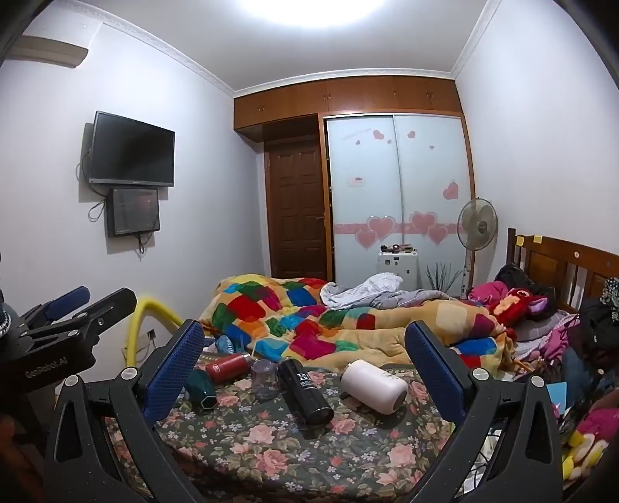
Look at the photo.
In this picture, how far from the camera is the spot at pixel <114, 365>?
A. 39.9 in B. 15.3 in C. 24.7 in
A
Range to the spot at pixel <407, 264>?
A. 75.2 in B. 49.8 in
A
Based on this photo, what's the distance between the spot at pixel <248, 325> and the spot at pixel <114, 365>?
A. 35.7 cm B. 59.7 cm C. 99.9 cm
C
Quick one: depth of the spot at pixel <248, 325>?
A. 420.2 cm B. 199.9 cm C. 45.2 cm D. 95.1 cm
D
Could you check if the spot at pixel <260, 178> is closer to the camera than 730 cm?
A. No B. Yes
B
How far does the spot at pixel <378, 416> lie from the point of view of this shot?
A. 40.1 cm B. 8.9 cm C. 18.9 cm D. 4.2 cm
A
